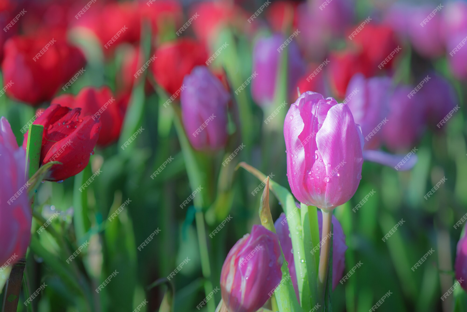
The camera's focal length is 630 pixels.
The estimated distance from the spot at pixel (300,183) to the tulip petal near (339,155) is 28 mm.
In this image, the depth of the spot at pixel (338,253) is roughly 394 mm.
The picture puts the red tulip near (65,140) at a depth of 366 mm.
